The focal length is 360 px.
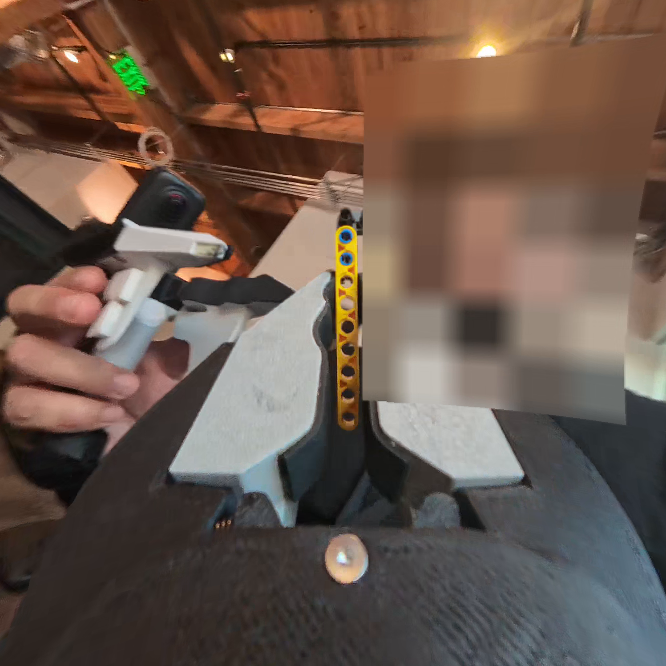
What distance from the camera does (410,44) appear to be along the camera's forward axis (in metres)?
2.323

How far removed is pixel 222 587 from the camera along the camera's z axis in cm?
5.0

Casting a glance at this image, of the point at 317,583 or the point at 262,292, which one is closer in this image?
the point at 317,583

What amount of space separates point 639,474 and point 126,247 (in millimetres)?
346

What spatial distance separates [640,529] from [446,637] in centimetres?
27.5

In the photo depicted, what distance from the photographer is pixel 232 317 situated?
200 mm

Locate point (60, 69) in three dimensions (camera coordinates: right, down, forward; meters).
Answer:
(-3.358, -3.282, 4.337)

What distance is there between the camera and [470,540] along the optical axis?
53 millimetres

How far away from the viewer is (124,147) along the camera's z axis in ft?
15.821

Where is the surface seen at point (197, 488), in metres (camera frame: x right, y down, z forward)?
(-0.023, 0.027, 0.066)

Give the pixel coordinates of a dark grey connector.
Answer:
(349, 215)

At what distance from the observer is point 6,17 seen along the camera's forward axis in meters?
2.621

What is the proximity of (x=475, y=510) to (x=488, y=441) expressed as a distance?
1.4 cm

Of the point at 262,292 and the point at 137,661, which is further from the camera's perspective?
the point at 262,292

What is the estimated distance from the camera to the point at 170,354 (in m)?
0.226

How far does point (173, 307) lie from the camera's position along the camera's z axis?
0.760 ft

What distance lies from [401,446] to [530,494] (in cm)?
2.3
